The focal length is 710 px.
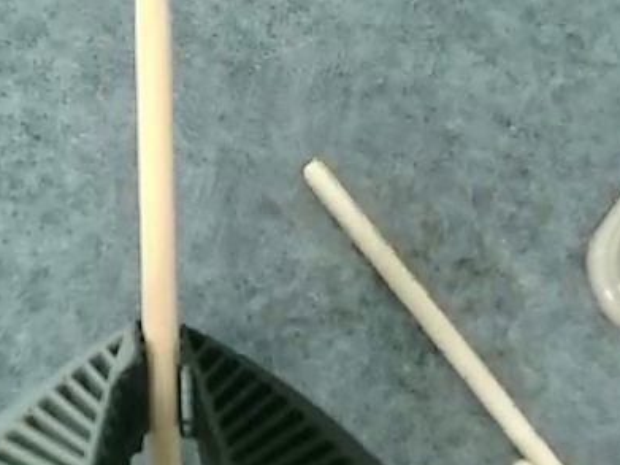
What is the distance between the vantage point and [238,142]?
0.186 metres

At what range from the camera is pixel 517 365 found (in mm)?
189

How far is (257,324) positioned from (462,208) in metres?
0.066

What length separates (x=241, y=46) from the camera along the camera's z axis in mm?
195

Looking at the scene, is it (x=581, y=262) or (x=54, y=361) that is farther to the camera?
(x=581, y=262)

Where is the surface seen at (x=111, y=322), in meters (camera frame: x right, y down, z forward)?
(-0.046, 0.021, 0.161)

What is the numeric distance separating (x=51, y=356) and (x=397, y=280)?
86 mm

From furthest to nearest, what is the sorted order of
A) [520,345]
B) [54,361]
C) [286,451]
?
1. [520,345]
2. [54,361]
3. [286,451]

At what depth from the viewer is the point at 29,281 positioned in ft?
0.520

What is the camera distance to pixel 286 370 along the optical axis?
170 millimetres

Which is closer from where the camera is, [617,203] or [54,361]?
[54,361]

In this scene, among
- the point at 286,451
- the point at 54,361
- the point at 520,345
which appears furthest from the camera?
the point at 520,345

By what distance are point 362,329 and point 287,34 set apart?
84mm

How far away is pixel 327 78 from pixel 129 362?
112 mm

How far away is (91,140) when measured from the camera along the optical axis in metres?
0.174

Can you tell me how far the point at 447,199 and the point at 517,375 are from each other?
0.049 meters

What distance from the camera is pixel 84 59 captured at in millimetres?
181

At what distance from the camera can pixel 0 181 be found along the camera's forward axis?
16.4cm

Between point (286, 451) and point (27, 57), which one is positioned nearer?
point (286, 451)

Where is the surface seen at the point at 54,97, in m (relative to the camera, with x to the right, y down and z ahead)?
(-0.064, -0.034, 0.175)

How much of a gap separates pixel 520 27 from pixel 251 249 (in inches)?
4.39

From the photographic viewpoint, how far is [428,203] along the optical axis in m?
0.196

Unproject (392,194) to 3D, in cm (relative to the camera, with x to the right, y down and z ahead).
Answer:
(2.2, -1.0, 19.4)
